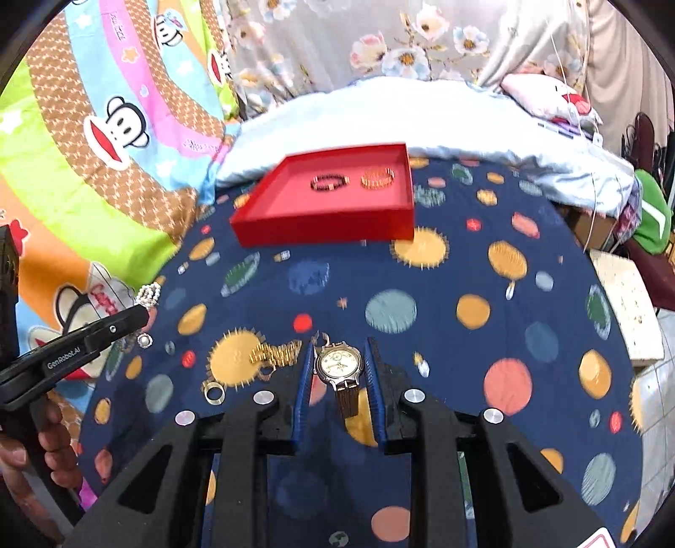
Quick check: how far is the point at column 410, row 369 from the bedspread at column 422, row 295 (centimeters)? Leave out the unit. 7.9
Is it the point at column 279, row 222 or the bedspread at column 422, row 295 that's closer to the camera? bedspread at column 422, row 295
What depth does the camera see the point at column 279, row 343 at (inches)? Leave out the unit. 9.7
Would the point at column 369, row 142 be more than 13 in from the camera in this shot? yes
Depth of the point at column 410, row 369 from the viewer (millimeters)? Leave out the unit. 203
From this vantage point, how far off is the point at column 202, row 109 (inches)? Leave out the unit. 24.6
